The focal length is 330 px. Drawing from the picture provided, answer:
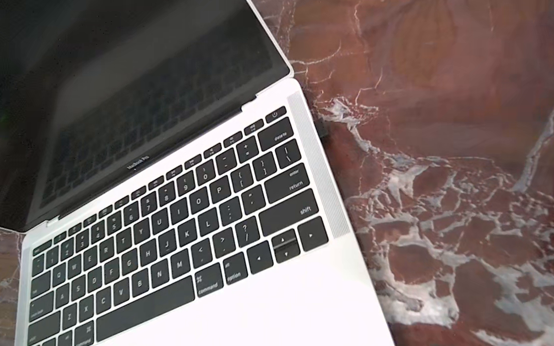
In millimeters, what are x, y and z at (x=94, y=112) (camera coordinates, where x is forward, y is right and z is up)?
(238, -128, 40)

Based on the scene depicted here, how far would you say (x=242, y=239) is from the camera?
0.736 ft

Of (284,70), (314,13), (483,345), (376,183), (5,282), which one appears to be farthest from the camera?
(5,282)

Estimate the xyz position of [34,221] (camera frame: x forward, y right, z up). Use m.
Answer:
(0.323, -0.229, -0.043)

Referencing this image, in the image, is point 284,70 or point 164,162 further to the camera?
point 164,162

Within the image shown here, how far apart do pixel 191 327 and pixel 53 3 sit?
192mm

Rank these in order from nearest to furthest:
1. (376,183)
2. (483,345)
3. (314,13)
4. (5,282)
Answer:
(483,345), (376,183), (314,13), (5,282)

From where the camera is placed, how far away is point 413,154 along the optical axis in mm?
201

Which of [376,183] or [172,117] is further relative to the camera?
[172,117]

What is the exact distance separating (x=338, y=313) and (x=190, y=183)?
14.4cm

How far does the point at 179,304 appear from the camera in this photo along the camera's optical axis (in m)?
0.230

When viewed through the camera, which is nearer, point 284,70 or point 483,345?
point 483,345

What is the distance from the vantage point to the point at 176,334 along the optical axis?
224 millimetres

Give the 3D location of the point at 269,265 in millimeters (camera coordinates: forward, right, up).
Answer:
(210, -4, -54)

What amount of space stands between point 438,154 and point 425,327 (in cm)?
9.1

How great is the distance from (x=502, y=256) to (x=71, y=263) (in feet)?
1.048

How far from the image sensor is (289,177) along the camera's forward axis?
0.735ft

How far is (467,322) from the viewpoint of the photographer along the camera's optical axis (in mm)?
163

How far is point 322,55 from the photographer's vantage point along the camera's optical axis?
25.7cm

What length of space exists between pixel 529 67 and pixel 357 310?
0.532 feet

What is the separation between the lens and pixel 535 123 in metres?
0.177

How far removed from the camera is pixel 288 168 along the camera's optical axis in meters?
0.227

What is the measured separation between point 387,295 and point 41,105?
0.243m
